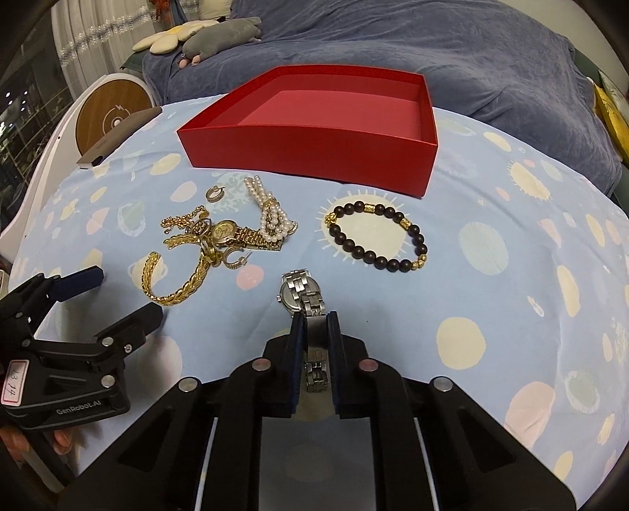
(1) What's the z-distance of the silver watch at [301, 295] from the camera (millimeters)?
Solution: 137
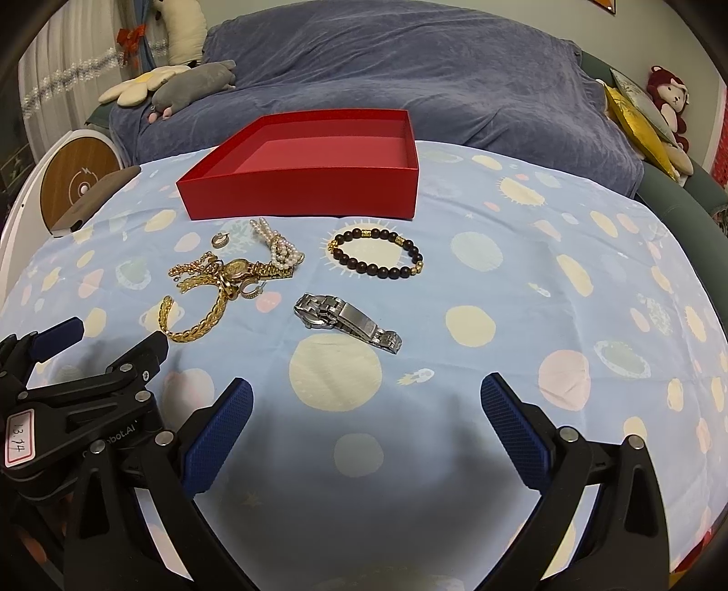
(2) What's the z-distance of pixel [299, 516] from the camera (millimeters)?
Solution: 102
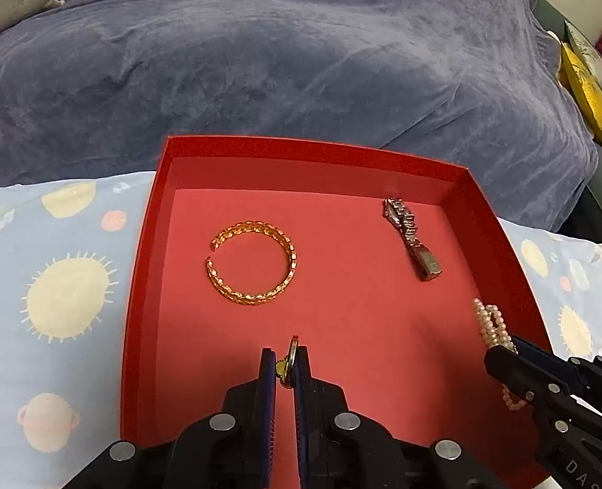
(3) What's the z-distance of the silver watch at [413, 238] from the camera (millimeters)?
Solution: 245
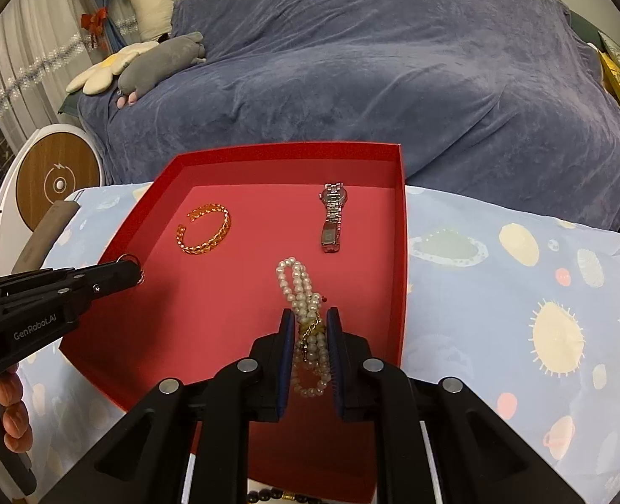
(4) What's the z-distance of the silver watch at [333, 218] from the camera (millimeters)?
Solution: 217
